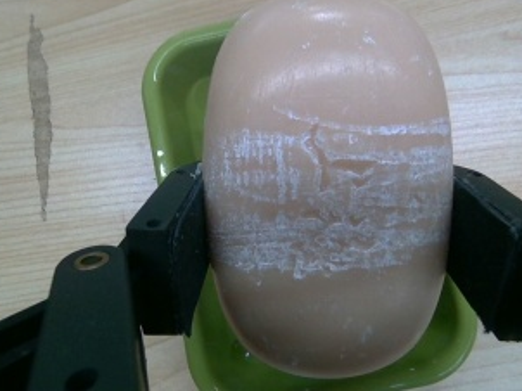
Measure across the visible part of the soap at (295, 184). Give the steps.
True size ≈ 4.8 cm
Edges: (204, 184), (451, 184)
Apparent size = 451 - 204 = 247 px
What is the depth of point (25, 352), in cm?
6.0
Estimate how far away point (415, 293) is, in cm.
7.5
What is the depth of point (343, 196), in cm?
6.7
